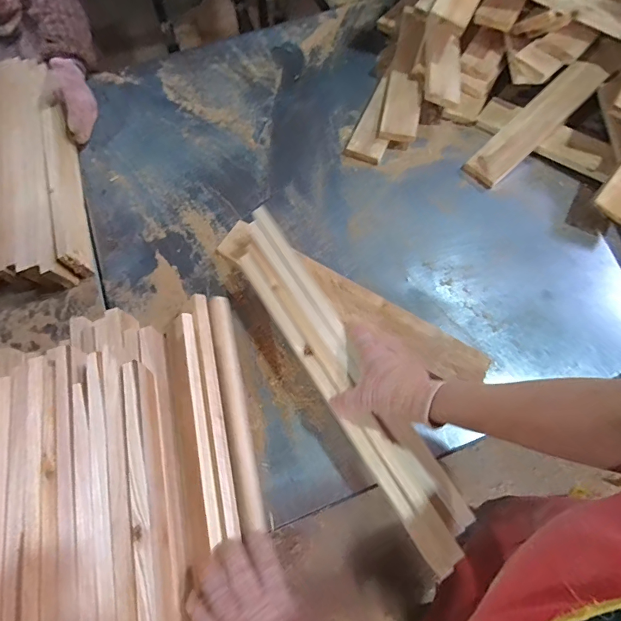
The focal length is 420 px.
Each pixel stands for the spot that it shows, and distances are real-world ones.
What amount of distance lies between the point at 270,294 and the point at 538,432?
1.264 feet

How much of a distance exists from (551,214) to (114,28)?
255.2 cm

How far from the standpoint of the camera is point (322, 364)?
0.581 metres

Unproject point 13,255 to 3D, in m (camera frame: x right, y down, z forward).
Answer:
(-0.491, -0.091, 0.697)

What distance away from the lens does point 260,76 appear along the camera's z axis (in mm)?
954

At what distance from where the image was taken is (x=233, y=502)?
534 mm

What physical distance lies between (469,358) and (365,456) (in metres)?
0.233

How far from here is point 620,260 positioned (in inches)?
28.84

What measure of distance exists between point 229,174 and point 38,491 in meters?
0.613

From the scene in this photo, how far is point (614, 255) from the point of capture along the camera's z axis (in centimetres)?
73.9

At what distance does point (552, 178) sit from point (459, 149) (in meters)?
0.191

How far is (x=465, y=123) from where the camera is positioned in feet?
2.877

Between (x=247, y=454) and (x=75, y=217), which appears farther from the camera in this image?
(x=75, y=217)

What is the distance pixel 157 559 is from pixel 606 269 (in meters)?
0.812

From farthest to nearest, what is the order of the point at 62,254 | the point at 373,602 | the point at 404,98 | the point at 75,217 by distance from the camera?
1. the point at 373,602
2. the point at 404,98
3. the point at 75,217
4. the point at 62,254

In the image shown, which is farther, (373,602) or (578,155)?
(373,602)

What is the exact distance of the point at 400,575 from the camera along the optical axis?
115.3cm

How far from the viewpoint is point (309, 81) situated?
948mm

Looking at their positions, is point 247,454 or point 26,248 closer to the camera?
point 247,454

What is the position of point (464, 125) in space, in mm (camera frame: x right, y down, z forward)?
(327, -393, 876)

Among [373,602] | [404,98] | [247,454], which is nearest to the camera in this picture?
[247,454]

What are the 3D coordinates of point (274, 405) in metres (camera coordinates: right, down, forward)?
(-0.055, 0.145, 0.639)

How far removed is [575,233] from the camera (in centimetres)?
77.9
